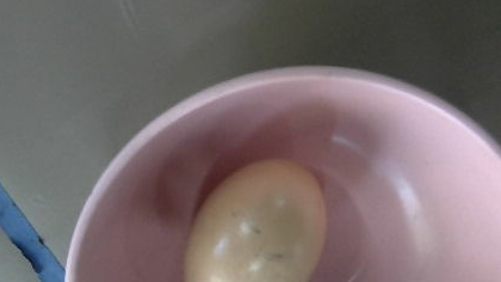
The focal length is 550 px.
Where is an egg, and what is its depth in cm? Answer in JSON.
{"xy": [258, 232], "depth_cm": 17.7}
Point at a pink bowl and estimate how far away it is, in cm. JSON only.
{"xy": [435, 222], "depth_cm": 18.6}
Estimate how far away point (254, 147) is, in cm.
18.6
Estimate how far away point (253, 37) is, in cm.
19.3
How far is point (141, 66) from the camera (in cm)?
19.5
